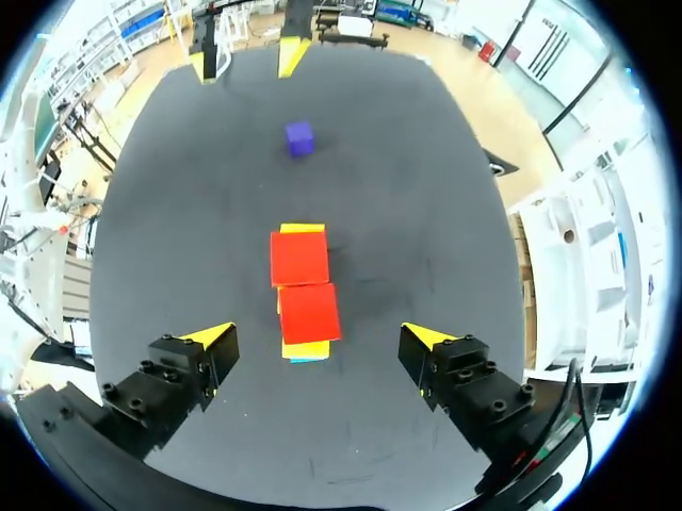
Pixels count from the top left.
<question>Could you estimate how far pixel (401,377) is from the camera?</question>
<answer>About 21 cm</answer>
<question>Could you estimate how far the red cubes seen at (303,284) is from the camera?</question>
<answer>About 12 cm</answer>
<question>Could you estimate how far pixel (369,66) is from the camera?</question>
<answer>About 35 cm</answer>
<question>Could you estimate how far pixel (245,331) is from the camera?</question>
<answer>About 21 cm</answer>
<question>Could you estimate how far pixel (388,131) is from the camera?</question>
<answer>About 30 cm</answer>
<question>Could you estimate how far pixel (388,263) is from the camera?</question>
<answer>About 25 cm</answer>
